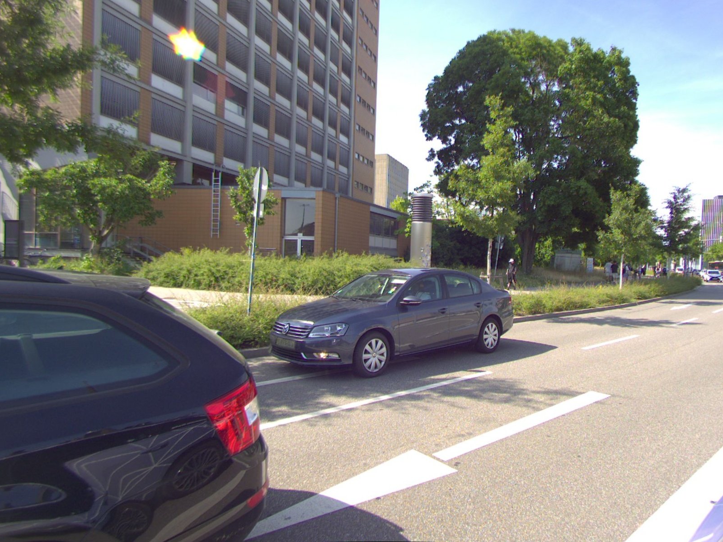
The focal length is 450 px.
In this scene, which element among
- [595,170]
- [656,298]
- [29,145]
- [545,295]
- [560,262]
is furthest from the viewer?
[560,262]

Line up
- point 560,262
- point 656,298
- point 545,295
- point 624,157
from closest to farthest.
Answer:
point 545,295, point 656,298, point 624,157, point 560,262

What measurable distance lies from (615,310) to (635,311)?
2.36 feet

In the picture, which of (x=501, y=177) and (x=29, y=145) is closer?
(x=29, y=145)

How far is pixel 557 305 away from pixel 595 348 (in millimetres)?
6618

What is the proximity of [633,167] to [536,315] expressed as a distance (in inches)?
893

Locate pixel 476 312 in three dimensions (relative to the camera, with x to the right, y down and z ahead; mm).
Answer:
(1932, 666, 7453)

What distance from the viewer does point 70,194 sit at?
22988 millimetres

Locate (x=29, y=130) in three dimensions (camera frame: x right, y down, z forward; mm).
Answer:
(-4208, -1718, 5894)

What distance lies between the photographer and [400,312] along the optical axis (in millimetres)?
6432

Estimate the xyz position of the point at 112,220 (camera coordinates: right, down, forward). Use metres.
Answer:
(-13.41, -2.64, 24.90)

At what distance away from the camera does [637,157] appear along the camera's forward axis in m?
29.2

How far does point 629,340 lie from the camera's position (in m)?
9.20

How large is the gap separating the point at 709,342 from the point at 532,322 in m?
3.94

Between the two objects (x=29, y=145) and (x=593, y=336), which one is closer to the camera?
(x=29, y=145)

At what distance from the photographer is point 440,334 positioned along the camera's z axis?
6.88 meters

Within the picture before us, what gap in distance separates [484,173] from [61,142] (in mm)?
10344

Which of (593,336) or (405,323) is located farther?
(593,336)

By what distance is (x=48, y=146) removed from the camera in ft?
20.6

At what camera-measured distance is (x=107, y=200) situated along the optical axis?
2226 centimetres

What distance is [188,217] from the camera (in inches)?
1079

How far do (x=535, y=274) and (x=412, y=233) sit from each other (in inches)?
678

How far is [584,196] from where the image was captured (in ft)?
93.4
